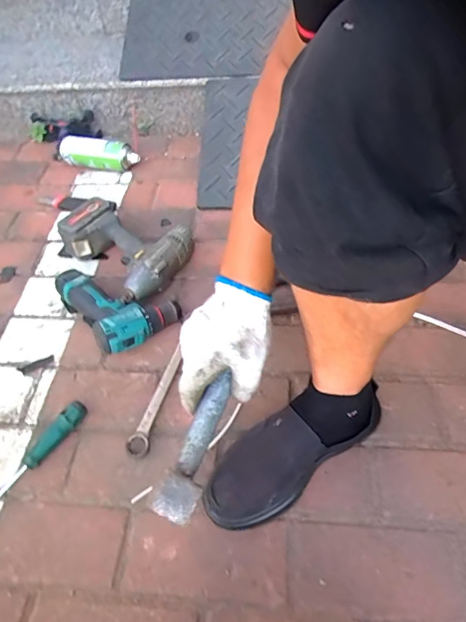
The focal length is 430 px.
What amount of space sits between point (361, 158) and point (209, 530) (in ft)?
1.52

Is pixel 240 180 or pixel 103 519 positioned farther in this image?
pixel 103 519

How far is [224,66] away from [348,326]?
0.83 metres

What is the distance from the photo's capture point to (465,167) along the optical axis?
0.24m

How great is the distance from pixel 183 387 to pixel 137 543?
0.746ft

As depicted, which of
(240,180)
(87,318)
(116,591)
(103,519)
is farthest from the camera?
(87,318)

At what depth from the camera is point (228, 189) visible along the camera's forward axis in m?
0.91

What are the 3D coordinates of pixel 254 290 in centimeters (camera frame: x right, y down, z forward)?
(2.2, -2.1, 43.5)

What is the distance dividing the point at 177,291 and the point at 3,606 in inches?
19.52

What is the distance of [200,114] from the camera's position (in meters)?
1.04

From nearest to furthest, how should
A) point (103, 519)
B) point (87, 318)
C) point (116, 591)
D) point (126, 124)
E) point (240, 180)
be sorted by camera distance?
point (240, 180) < point (116, 591) < point (103, 519) < point (87, 318) < point (126, 124)

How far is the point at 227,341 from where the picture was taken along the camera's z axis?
1.380 ft

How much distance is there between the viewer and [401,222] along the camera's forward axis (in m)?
0.25

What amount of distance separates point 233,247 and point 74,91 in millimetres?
837

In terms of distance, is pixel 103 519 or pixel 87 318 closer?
pixel 103 519

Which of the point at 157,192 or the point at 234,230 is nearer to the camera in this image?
the point at 234,230

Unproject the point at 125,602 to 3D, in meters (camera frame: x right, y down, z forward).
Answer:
(-0.122, 0.331, 0.481)

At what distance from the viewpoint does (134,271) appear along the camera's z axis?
0.73 m

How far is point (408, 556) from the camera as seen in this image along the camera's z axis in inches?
19.32

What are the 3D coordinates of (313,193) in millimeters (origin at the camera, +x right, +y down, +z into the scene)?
(48, -71, 256)

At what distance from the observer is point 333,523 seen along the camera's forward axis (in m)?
0.52

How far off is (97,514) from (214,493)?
16.7 cm

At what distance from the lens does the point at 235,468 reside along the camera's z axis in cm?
51.1
